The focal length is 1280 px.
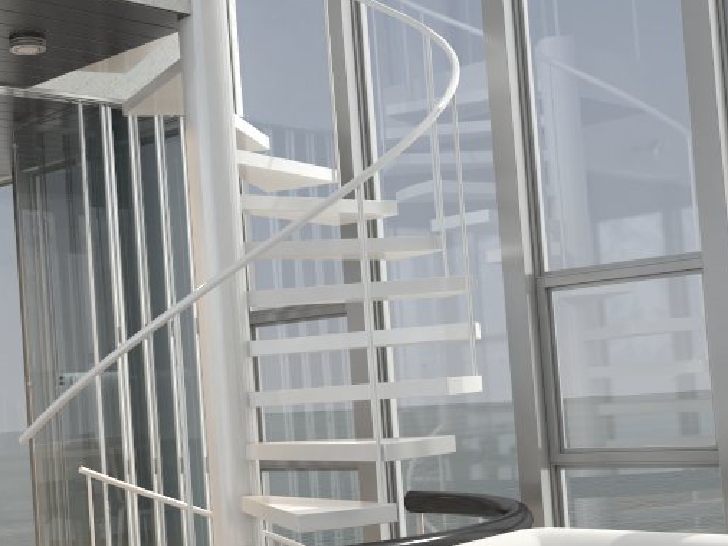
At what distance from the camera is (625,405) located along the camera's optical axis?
17.8 ft

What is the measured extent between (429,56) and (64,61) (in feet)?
5.18

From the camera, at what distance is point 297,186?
236 inches

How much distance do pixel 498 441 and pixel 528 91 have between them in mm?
1560

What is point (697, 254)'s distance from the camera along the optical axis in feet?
17.1

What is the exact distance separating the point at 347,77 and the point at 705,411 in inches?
92.5

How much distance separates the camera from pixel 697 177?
511cm

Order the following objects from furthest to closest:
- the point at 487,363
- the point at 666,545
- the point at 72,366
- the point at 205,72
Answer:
the point at 72,366 > the point at 487,363 > the point at 205,72 > the point at 666,545

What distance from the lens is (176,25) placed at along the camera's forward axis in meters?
5.16

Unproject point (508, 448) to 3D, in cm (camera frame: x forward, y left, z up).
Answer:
(577, -65, -79)

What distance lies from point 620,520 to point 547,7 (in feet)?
7.28

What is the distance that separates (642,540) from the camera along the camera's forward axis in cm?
368

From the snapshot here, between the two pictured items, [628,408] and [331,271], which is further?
[331,271]

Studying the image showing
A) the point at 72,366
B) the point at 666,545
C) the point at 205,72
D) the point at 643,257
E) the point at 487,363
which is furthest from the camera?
the point at 72,366

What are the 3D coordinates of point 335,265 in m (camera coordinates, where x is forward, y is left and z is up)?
(6.45, 0.14, 0.04)

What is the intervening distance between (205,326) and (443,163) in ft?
5.31

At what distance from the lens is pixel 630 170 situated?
542cm

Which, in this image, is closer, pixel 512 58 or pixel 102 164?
pixel 512 58

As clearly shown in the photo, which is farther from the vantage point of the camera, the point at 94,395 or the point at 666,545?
the point at 94,395

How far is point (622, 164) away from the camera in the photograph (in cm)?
545

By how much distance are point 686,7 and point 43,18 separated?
8.19ft

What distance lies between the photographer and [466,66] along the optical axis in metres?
5.96

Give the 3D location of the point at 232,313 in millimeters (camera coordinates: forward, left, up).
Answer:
(4959, 514, -157)
